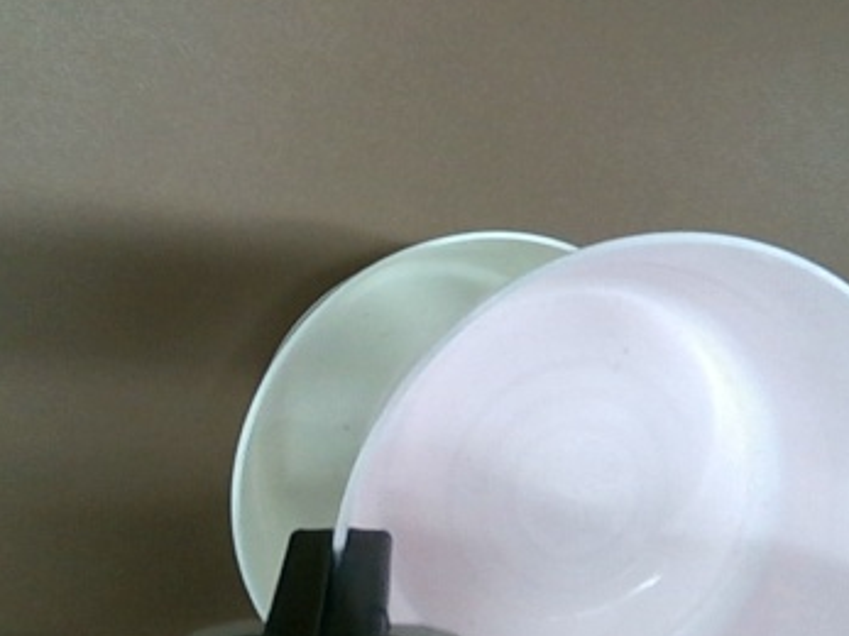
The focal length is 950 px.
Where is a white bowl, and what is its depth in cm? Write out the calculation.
Location: (338, 390)
Edges: (230, 529), (478, 233)
Size in the image = √((478 − 230)² + (529 − 233)²) = 386 px
Physical size ≈ 9.9 cm
Distance = focal length × physical size / size in the image = 950 × 9.9 / 386 = 24.4 cm
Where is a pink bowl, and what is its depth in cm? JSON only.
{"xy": [683, 485], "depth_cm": 19.6}
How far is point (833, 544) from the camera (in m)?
0.18
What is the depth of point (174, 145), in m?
0.23
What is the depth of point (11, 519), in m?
0.23
